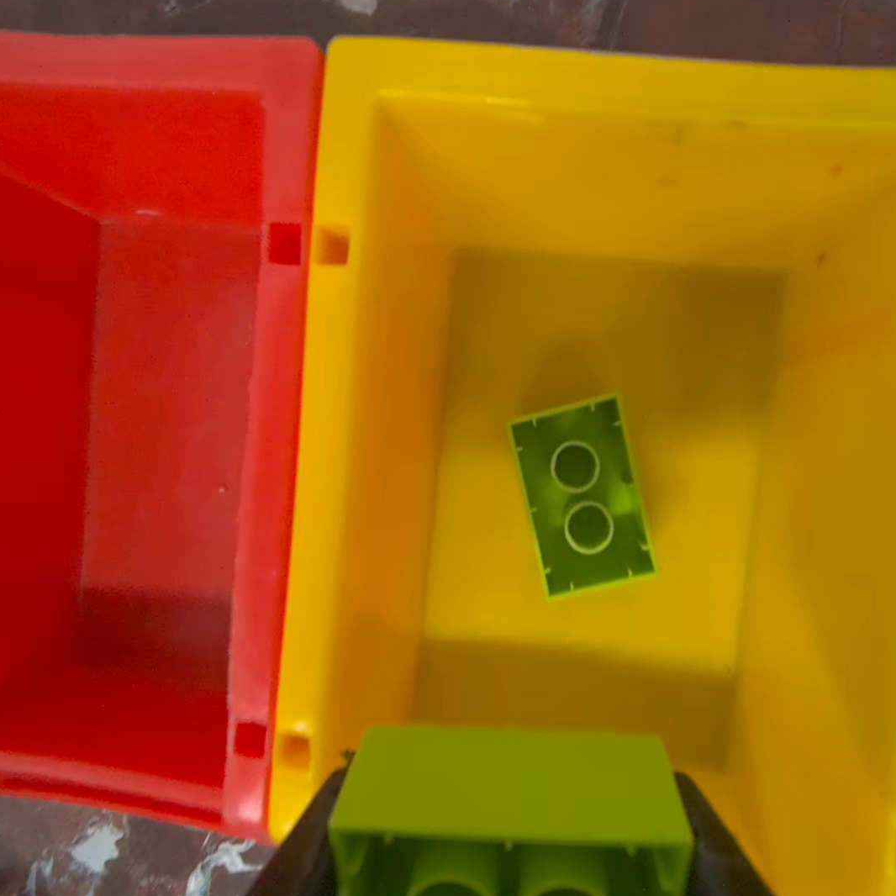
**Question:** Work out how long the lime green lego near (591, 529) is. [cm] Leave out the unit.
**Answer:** 4.6

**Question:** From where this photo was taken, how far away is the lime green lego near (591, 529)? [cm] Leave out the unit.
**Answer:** 15.4

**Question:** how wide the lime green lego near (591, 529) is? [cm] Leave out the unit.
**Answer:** 3.0

